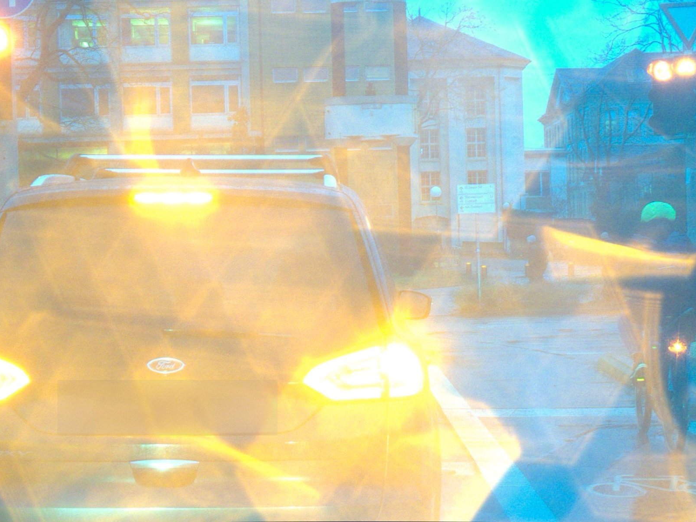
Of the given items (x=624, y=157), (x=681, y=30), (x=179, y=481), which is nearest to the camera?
(x=179, y=481)

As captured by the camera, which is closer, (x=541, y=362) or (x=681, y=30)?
(x=541, y=362)

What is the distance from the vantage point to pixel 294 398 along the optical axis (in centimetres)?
473

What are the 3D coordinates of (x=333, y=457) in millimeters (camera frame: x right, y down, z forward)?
(-47, 617, 4723)

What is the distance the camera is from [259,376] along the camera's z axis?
4.70m

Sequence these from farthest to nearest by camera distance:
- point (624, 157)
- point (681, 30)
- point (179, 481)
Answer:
1. point (681, 30)
2. point (624, 157)
3. point (179, 481)

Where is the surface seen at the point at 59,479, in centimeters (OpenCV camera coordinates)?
(-90, 68, 466)

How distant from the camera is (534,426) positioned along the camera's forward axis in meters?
12.5

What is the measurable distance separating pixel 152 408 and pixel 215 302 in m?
0.40

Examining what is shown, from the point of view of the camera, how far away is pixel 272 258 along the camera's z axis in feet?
15.6

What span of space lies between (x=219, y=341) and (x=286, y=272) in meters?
0.30

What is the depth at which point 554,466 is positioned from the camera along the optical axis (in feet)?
41.0

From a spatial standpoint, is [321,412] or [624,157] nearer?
[321,412]

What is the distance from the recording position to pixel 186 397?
474 centimetres

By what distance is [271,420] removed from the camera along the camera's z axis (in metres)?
4.73

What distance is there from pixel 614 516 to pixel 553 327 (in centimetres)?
164

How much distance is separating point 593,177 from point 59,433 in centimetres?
852

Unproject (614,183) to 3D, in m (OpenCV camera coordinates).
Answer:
(2.25, -0.65, 12.57)

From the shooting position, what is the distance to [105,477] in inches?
184

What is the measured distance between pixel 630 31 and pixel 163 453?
11814 mm

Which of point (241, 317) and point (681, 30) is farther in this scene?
point (681, 30)

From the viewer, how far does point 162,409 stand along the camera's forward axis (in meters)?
4.73

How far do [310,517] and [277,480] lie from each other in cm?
16
